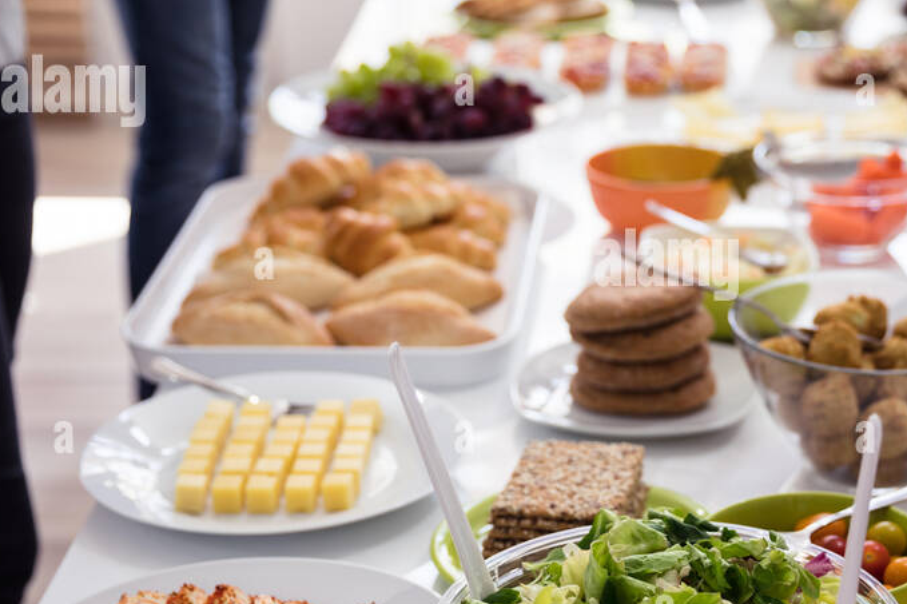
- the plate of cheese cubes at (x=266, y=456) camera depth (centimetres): 180.5
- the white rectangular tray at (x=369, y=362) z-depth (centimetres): 198.7
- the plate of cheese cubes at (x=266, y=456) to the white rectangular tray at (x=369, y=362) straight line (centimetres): 20.0
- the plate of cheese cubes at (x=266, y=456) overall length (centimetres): 26.9
